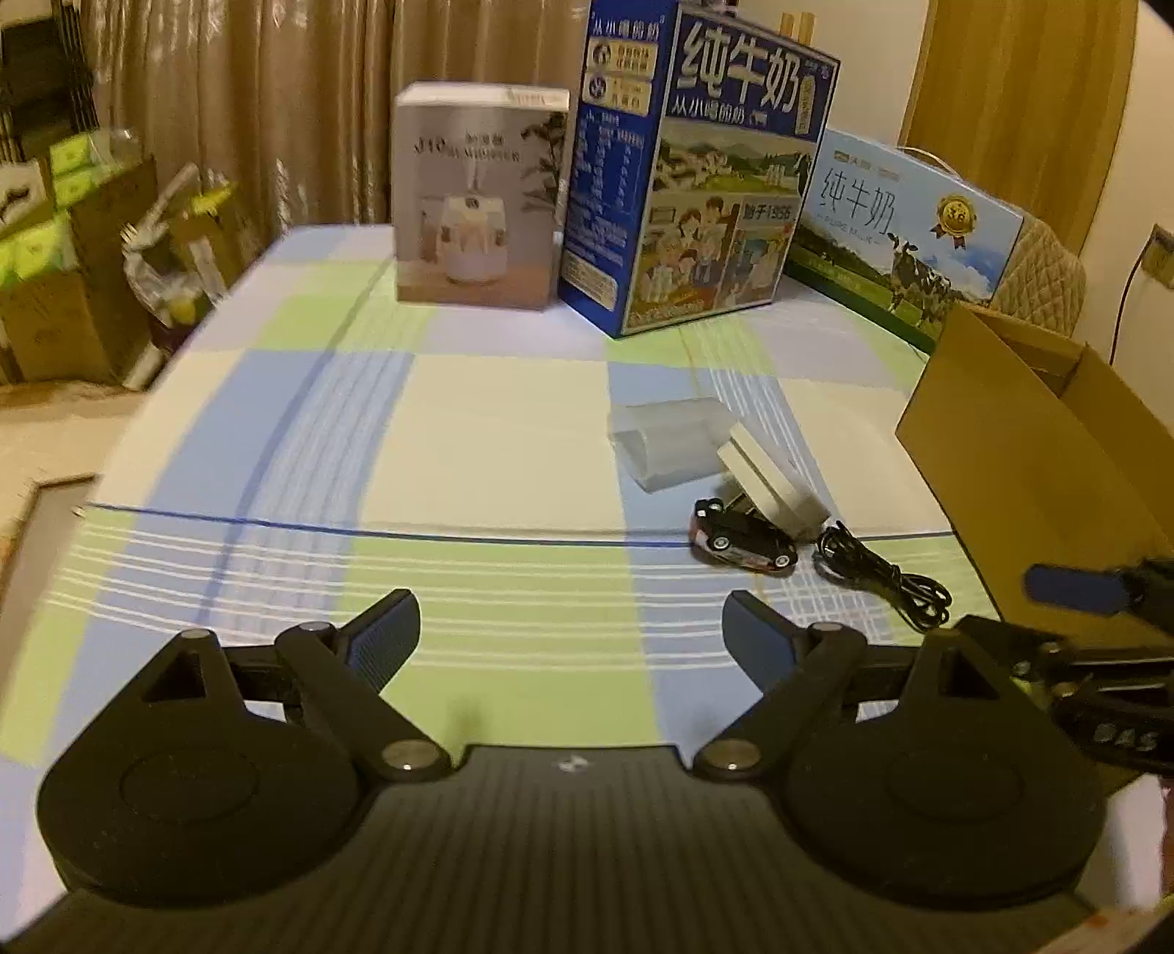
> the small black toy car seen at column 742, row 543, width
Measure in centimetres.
3.1cm
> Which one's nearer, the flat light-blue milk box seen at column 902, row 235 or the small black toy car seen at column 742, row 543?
The small black toy car
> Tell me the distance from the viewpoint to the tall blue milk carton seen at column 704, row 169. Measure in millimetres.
366mm
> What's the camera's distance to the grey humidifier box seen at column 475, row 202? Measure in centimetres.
38.6cm
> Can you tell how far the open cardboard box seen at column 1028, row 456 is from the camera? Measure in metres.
0.248m
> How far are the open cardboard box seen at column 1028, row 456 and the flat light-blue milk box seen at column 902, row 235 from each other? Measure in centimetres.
34.6cm
